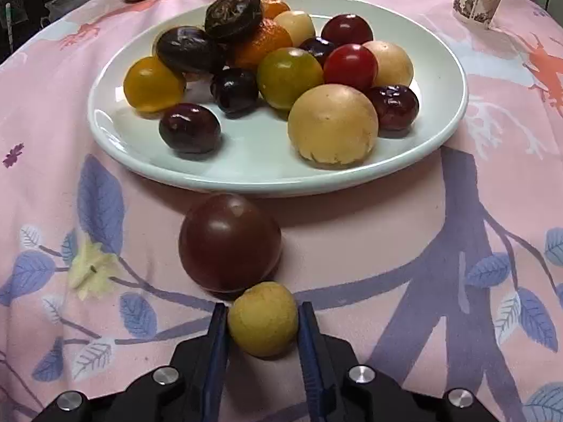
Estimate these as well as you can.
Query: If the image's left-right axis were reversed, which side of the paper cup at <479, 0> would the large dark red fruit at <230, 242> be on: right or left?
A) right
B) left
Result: A
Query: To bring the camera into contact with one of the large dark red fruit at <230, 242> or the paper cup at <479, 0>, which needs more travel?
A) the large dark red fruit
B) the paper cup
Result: B
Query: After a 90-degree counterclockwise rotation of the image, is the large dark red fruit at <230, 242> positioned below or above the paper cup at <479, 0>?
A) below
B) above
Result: A
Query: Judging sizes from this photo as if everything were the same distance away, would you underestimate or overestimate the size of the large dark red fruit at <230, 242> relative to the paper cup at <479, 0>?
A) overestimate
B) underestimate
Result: A
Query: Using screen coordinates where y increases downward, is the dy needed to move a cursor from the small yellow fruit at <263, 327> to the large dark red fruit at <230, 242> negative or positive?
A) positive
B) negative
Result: B
